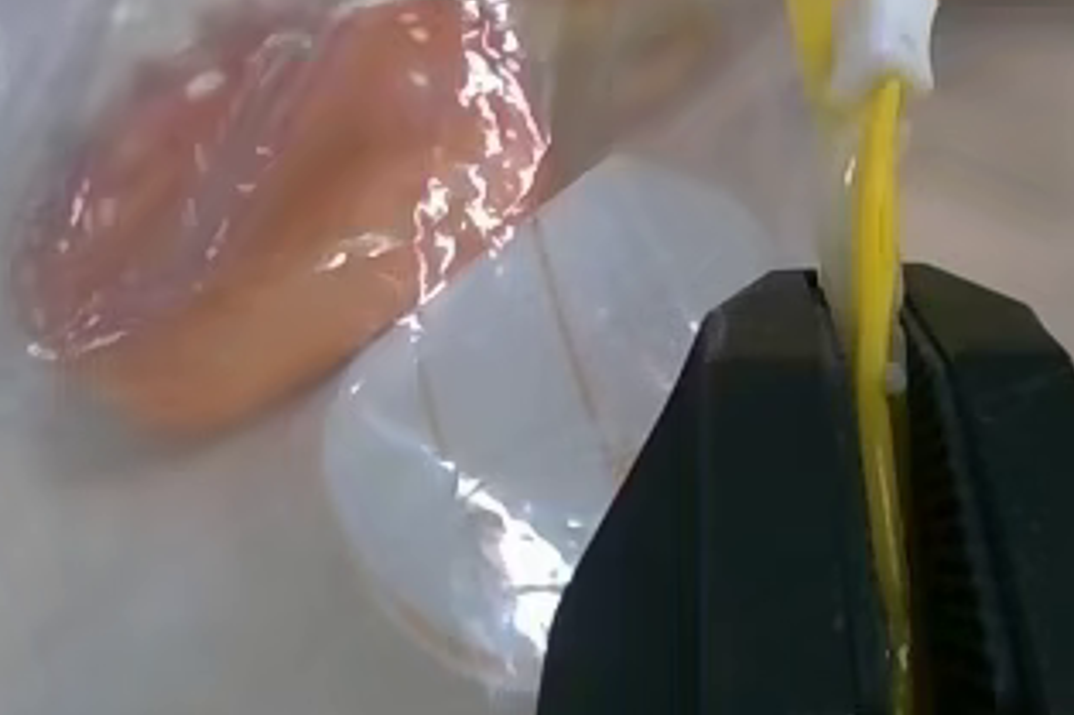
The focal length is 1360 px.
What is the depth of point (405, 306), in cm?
18.4
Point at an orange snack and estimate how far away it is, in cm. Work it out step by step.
Pixel: (292, 179)
Endpoints: (56, 358), (497, 22)
Apparent size = √((497 − 56)² + (358 − 22)²) = 554 px
Real size ≈ 8.1 cm
Depth = focal length × real size ÷ apparent size = 1360 × 8.1 ÷ 554 = 19.9 cm
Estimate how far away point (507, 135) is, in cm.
19.7
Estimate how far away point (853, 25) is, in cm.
9.7
